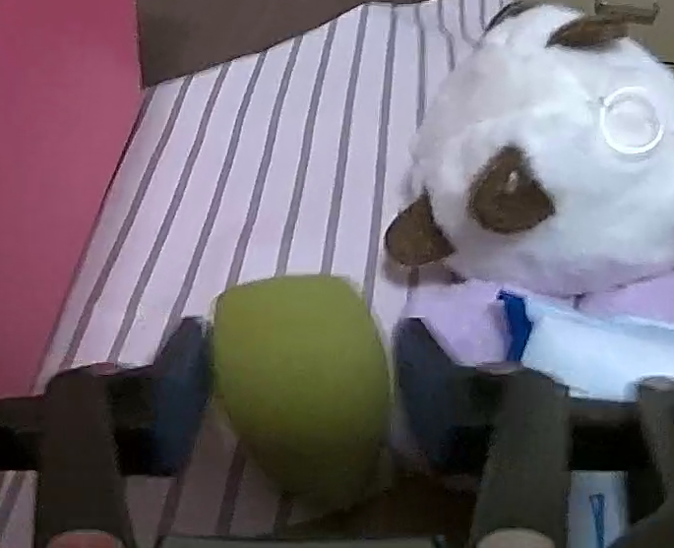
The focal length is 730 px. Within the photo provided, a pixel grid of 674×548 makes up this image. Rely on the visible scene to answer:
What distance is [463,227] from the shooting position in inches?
6.50

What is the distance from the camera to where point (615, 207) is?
0.488 ft

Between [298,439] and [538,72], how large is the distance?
0.094 metres

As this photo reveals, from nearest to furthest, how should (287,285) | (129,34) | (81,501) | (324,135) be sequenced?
1. (81,501)
2. (287,285)
3. (129,34)
4. (324,135)

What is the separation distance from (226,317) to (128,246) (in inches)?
2.67

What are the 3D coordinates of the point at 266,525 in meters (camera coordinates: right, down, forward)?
(-0.015, 0.057, 0.157)

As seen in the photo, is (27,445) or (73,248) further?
(73,248)

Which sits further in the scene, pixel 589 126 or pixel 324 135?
pixel 324 135

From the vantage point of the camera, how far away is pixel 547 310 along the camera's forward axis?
0.143 metres

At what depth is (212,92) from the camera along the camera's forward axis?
0.258 meters

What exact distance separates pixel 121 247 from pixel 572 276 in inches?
4.92

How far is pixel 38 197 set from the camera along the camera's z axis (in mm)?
161

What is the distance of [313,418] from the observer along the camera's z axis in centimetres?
14.6

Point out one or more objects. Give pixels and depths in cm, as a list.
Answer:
- green sponge (303, 386): 14.7 cm

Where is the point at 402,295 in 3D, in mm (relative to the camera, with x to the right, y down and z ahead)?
(18, 6, 202)

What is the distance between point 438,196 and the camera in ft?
0.561

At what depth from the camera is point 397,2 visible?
33.7cm

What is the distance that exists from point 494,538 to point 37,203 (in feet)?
0.440
